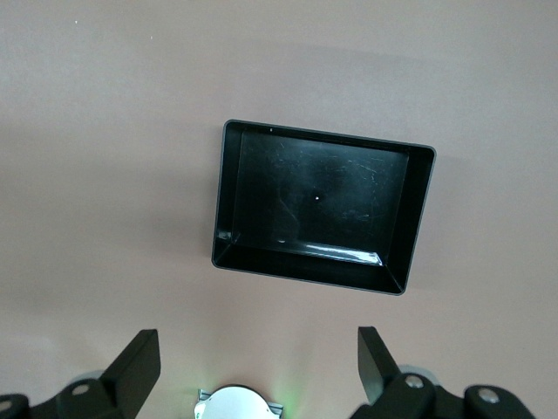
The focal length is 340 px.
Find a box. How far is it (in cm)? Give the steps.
Location: (324, 134)
Edges: (218, 193), (419, 221)
Size in the image = sqrt((419 - 218)^2 + (221 - 193)^2) = 203 px
Real size ≈ 32.4 cm
Depth = focal length * real size / size in the image = 340 * 32.4 / 203 = 54.3 cm
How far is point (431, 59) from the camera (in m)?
0.56
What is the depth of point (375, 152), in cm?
59.8
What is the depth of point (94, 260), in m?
0.69
